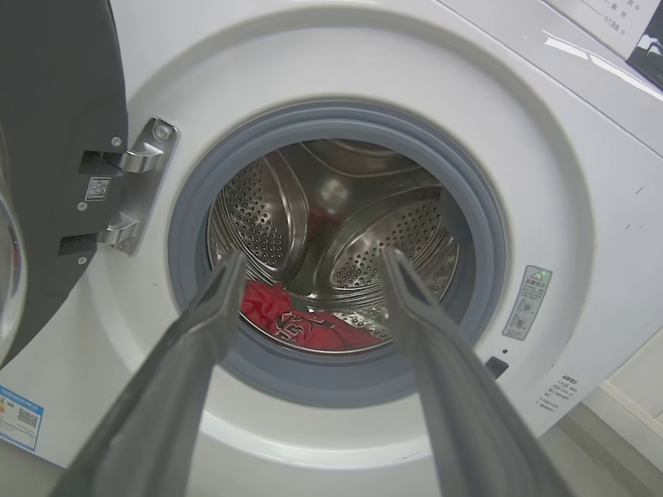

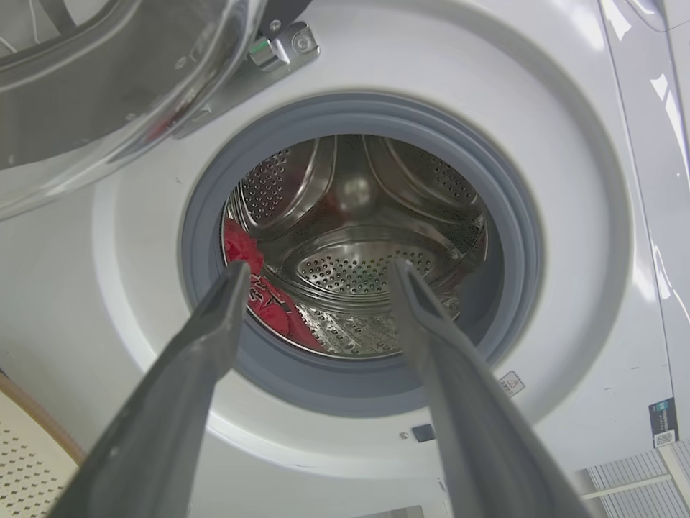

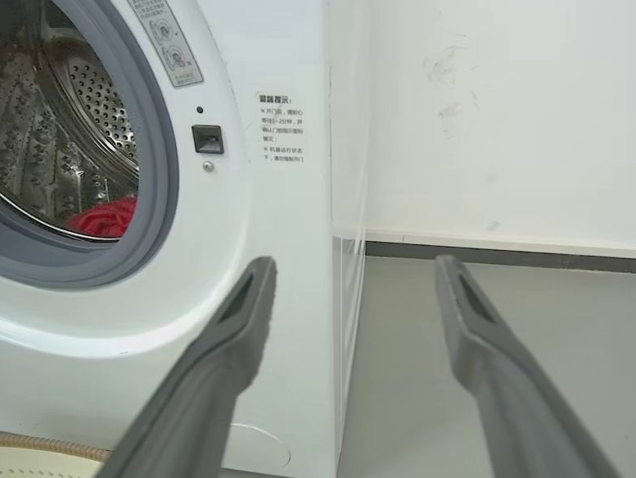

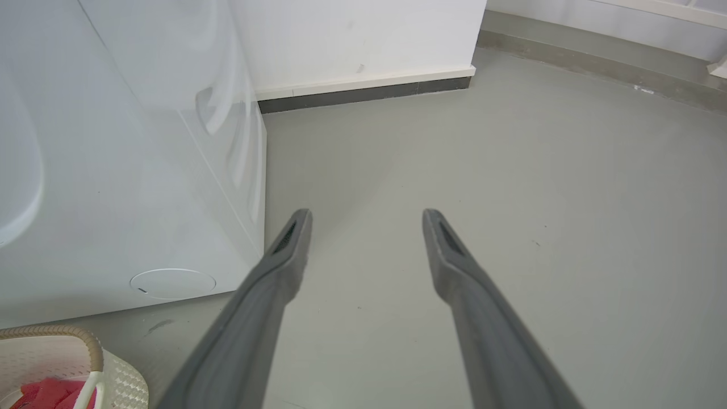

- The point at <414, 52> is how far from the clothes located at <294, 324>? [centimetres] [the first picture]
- approx. 43.5 cm
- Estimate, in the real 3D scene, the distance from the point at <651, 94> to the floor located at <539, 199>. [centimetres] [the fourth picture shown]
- approx. 73.6 cm
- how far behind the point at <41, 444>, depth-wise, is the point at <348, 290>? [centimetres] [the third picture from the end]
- approx. 44.3 cm
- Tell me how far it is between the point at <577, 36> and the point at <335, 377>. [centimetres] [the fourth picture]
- approx. 145.8 cm
